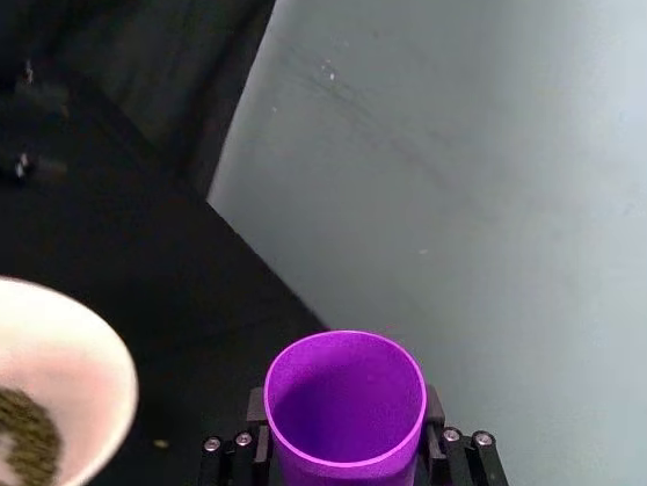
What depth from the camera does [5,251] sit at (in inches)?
14.59

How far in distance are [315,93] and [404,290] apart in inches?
15.35

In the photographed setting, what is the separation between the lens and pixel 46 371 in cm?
25.7

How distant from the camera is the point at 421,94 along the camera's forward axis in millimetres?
721

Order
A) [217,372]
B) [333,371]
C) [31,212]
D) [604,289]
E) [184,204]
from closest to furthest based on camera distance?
[333,371], [217,372], [31,212], [184,204], [604,289]

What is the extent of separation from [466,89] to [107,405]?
636 millimetres

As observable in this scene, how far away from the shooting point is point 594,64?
588mm

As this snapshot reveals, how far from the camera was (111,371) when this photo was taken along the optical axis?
24.1cm

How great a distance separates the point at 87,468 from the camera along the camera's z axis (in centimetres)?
18.7

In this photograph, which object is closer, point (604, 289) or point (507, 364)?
point (604, 289)

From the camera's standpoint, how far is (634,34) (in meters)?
0.56

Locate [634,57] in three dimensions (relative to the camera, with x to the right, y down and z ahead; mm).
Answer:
(383, -229, 564)

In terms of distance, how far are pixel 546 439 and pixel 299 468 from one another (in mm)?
660

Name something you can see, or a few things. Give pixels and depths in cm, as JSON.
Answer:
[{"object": "cup", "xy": [344, 403], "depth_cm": 17.1}]

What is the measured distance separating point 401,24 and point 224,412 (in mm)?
647

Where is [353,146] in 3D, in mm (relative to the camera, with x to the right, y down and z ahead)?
(52, -169, 799)

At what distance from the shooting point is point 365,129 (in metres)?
0.78

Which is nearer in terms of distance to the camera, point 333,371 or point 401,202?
point 333,371
